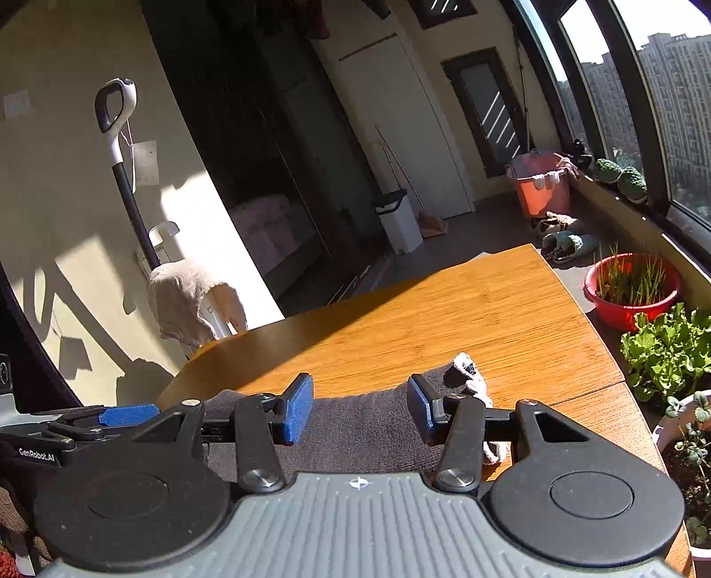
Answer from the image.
By my estimate, the point at x=210, y=367 is 0.5 metres from the camera.
Looking at the point at x=214, y=527 and the point at x=402, y=80, what sits nearer the lens is the point at x=214, y=527.
Weighing the point at x=603, y=231 against the point at x=255, y=174 for camera distance, the nearer is the point at x=603, y=231.
Of the point at x=455, y=63 and the point at x=444, y=350, the camera is closer to the point at x=444, y=350.
Measured point to point, the point at x=603, y=231 and the point at x=455, y=63 are 1.6 metres apart.
Measured in 3D, the distance from the point at x=402, y=80 to the point at x=444, y=350 is 2.4 metres.
